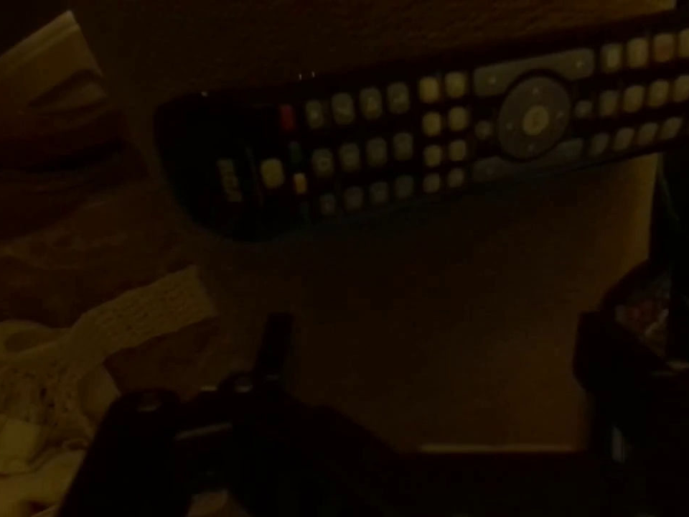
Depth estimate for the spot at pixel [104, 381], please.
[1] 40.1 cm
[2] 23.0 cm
[1] 40.1 cm
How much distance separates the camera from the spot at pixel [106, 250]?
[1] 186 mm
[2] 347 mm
[2] 347 mm
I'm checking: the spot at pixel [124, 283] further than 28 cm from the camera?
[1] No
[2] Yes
[2] Yes
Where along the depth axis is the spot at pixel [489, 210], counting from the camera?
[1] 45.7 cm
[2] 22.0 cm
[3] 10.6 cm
[2] 22.0 cm
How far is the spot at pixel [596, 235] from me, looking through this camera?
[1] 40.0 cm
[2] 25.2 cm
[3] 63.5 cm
[2] 25.2 cm
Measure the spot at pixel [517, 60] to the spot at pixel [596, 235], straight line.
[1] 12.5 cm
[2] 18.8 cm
[1] 12.5 cm
